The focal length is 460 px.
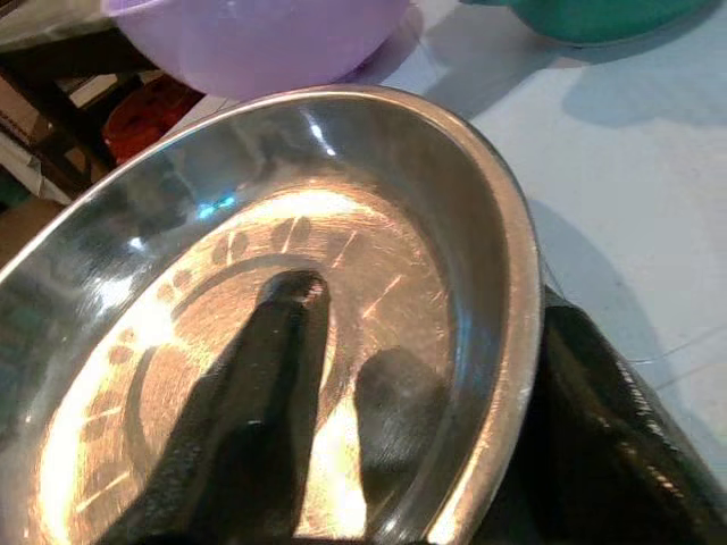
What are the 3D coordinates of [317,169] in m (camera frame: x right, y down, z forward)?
(-0.016, -0.033, 0.161)

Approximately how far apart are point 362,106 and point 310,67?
2.26 inches

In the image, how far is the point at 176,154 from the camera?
17.1 cm

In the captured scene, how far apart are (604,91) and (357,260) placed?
0.315ft

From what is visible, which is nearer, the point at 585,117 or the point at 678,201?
the point at 678,201

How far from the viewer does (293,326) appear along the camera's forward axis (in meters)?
0.08

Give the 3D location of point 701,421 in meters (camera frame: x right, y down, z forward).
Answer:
(0.060, 0.028, 0.081)

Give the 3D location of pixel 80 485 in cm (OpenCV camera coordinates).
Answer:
(-8.4, 6.6, 13.7)

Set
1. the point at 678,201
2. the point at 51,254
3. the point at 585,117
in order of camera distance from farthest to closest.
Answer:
the point at 51,254 > the point at 585,117 > the point at 678,201

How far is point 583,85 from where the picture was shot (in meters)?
0.15

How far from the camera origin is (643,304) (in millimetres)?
100

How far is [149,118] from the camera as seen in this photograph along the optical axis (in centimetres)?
104.9

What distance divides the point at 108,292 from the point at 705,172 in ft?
0.65

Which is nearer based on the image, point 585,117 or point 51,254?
point 585,117

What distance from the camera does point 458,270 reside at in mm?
115

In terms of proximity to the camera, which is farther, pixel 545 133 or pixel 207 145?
pixel 207 145

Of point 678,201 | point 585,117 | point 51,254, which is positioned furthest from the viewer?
point 51,254

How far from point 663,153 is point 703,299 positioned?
0.05 m

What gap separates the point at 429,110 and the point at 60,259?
0.14m

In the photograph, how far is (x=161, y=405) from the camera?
0.14 m

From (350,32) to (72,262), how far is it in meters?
0.14

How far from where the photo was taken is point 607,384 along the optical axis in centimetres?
6.5

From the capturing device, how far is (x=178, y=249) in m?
0.18
